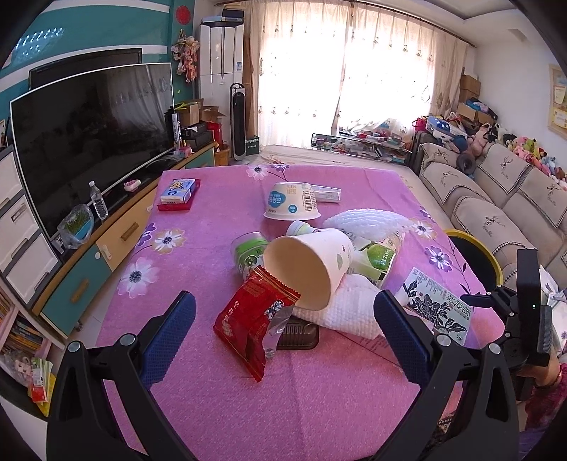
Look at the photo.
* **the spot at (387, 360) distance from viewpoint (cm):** 19
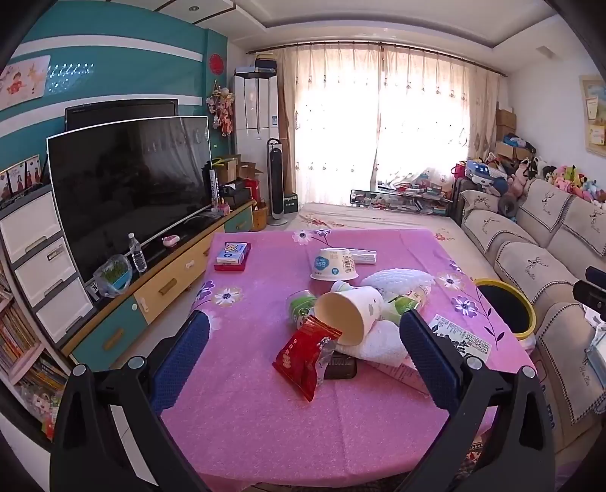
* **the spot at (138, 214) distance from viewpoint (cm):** 129
